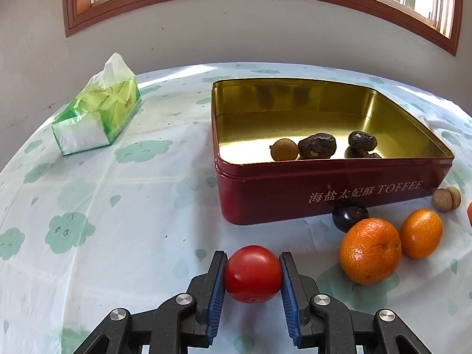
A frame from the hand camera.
Q1. Versus the green tissue pack @ column 93, row 120, is the red tomato @ column 253, row 273 further right or further left in the image?
A. left
B. right
A1. B

Q2. In this wrist-camera image, is the red tomato @ column 253, row 273 closer to the camera than the green tissue pack @ column 93, row 120 or farther from it?
A. farther
B. closer
A2. B

Q3. Is the width of the red tomato @ column 253, row 273 under 40 mm?
A. No
B. Yes
A3. B

Q4. Image question: is the green tissue pack @ column 93, row 120 up or down from the red tomato @ column 253, row 273?
A. up
B. down
A4. A

